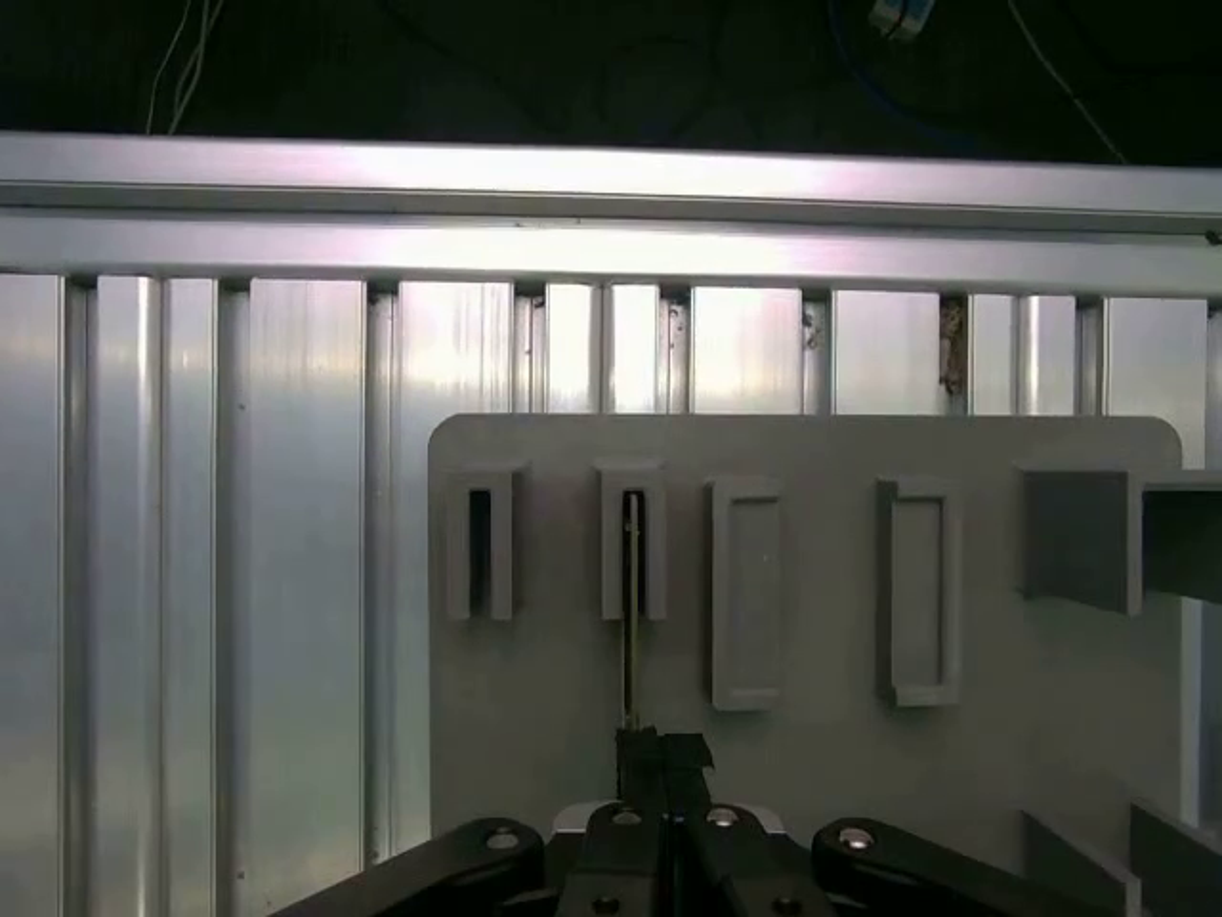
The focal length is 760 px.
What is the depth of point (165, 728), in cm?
20.3
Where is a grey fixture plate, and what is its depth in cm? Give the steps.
Position in the image: (1058, 721)
Opposite edges: (431, 640), (1178, 643)
Size in pixels = √((1178 − 431)² + (643 − 640)²) = 747 px
Actual size ≈ 20.6 cm
Depth = focal length × actual size / size in pixels = 760 × 20.6 / 747 = 21.0 cm
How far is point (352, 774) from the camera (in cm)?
20.5
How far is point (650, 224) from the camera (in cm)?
21.0
